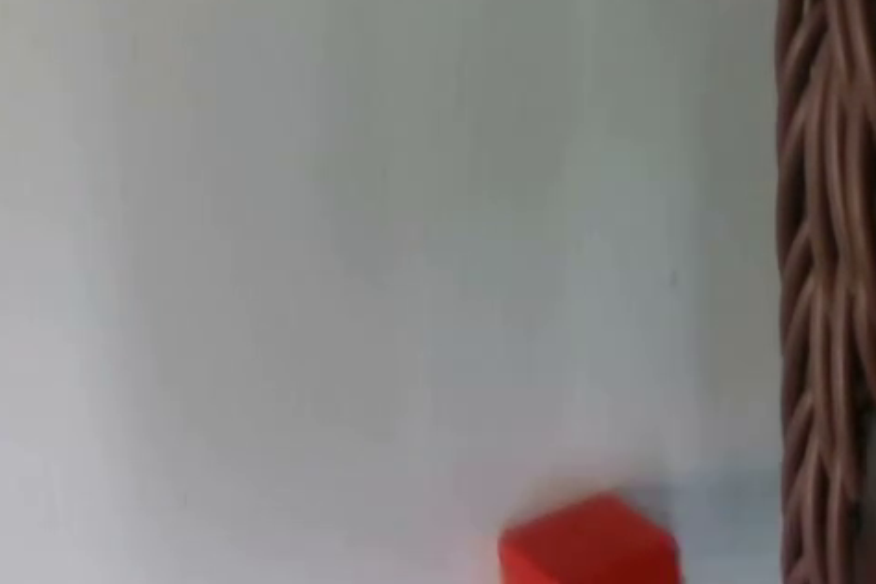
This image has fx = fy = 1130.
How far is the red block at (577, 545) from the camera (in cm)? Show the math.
True size: about 3.8 cm
Endpoints: (499, 545), (675, 545)
Apparent size = 675 - 499 = 176 px
Distance = focal length * true size / apparent size = 1130 * 3.8 / 176 = 24.4 cm
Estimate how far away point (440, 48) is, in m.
0.238
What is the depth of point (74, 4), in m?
0.205
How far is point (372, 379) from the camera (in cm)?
23.8
